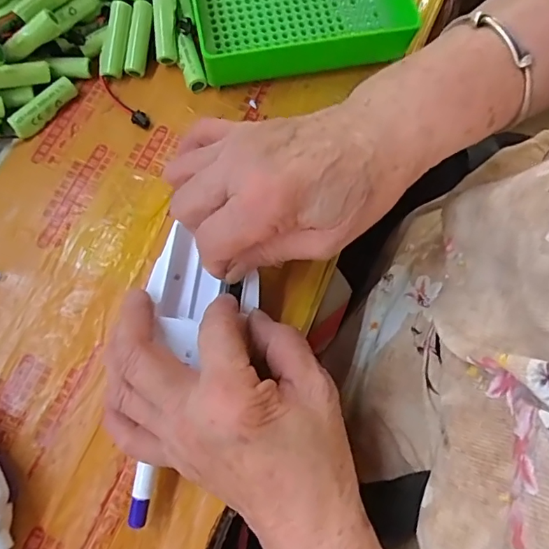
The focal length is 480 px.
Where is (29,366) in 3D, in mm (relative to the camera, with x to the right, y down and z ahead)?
(-145, 54, 280)

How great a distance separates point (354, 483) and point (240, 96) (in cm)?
25.4

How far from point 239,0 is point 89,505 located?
34.6 cm

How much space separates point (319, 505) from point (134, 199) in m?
0.21

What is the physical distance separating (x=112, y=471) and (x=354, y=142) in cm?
22.0

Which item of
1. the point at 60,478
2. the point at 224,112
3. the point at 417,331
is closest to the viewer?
the point at 60,478

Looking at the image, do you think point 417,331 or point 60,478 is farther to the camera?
point 417,331

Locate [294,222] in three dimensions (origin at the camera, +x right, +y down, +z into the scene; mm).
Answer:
(9, -25, 225)

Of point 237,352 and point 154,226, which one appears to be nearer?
point 237,352

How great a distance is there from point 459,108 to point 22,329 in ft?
0.89

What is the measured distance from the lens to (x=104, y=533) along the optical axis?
0.852 feet

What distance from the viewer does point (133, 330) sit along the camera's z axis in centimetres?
22.9

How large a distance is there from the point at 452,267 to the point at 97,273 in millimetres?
215

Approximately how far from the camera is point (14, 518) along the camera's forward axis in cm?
25.6

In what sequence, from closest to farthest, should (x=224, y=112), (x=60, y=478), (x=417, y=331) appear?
(x=60, y=478) < (x=417, y=331) < (x=224, y=112)

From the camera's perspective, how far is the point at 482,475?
8.87 inches

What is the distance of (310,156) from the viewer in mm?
219

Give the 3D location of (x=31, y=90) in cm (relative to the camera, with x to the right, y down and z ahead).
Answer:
(-16.7, -12.7, 31.7)

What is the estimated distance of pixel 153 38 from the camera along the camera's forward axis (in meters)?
0.33

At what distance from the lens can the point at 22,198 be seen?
1.003ft

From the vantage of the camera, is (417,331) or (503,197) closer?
(503,197)

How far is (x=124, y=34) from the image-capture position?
1.058 ft

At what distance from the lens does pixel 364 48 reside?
322mm
